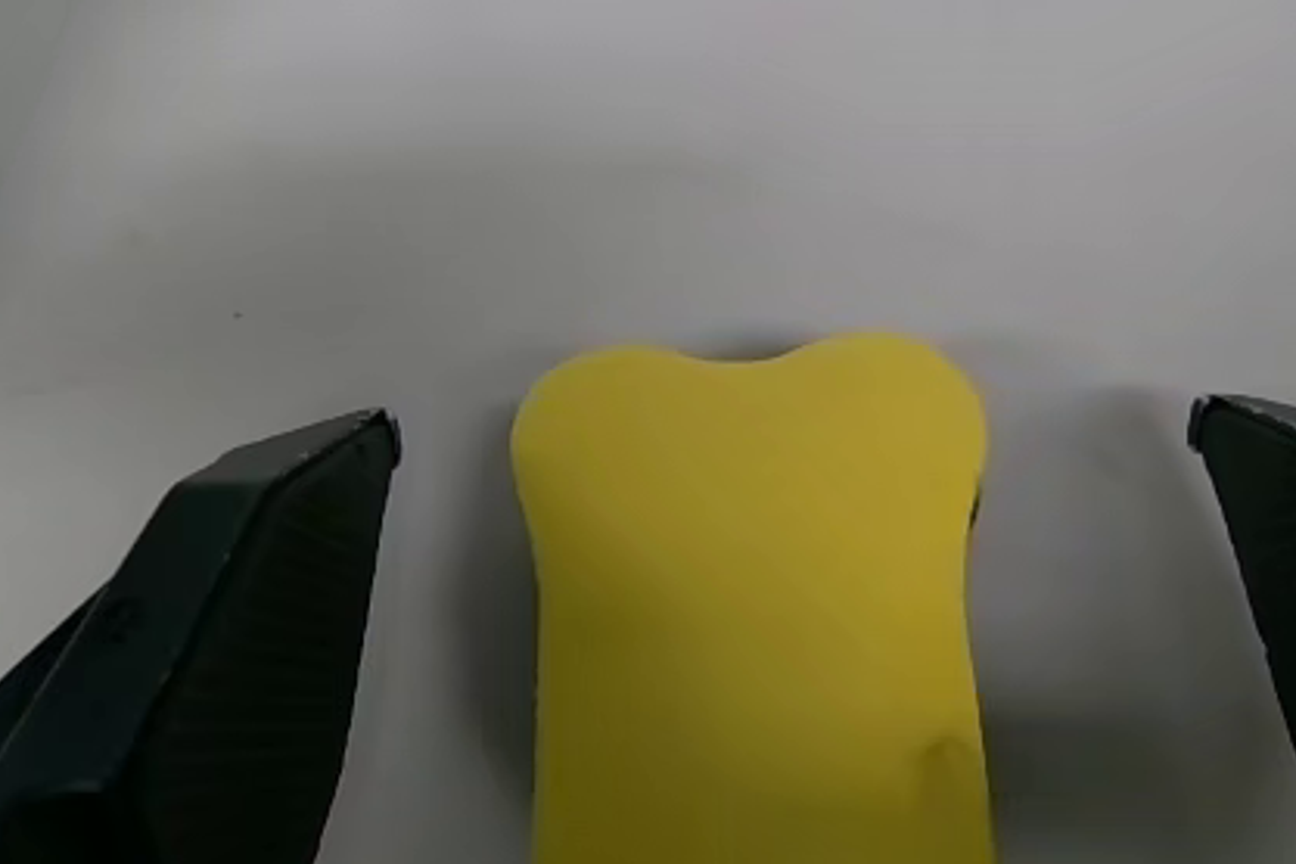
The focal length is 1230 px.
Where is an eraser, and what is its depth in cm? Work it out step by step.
Pixel: (756, 688)
Opposite edges: (536, 721), (977, 710)
Apparent size = √((977 - 536)² + (721 - 710)²) = 441 px
Actual size ≈ 3.1 cm
Distance from the camera = focal length × actual size / apparent size = 1230 × 3.1 / 441 = 8.6 cm
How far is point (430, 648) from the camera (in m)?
0.105
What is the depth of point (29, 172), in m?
0.128
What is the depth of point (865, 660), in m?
0.088
